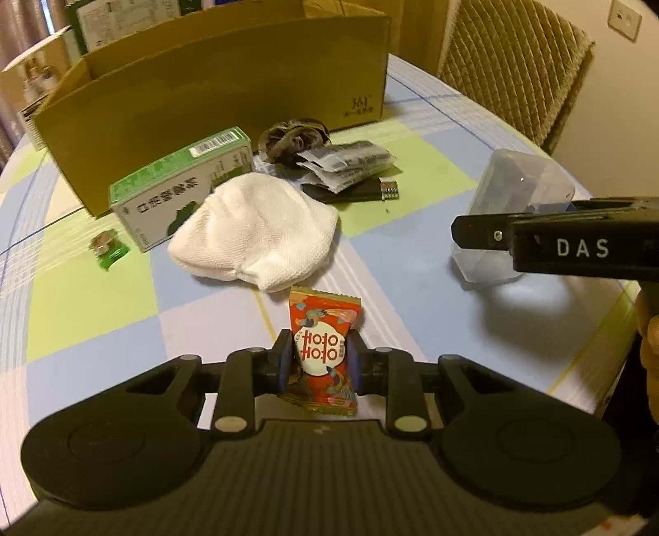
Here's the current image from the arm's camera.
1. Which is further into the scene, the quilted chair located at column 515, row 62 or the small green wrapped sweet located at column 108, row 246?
The more distant is the quilted chair.
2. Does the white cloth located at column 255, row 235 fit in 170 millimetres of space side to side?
yes
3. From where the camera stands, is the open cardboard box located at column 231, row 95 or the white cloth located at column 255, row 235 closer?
The closer one is the white cloth.
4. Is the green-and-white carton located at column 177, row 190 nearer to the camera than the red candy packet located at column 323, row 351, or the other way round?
The red candy packet sits closer.
